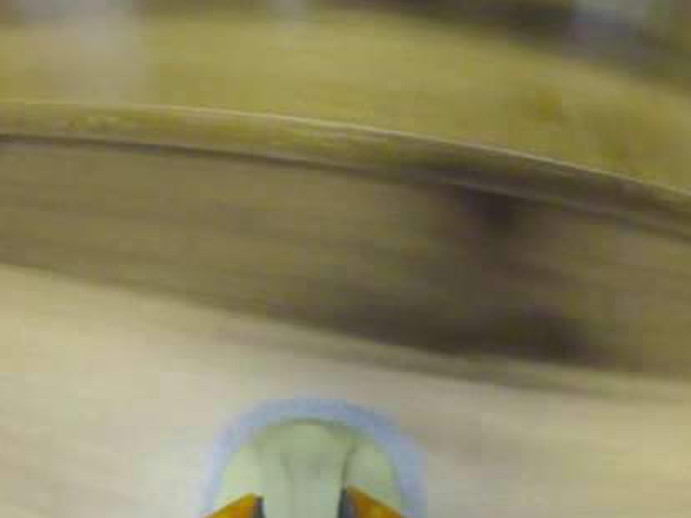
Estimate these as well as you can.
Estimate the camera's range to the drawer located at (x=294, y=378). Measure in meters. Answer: 0.195 meters.
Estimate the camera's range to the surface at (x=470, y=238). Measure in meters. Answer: 0.238 meters.
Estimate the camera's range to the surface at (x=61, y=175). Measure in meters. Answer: 0.263 meters.
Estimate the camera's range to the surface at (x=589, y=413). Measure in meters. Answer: 0.186 meters.
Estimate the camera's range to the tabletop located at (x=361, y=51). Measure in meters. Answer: 0.132 meters.
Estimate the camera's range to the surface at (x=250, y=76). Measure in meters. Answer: 0.122 meters.
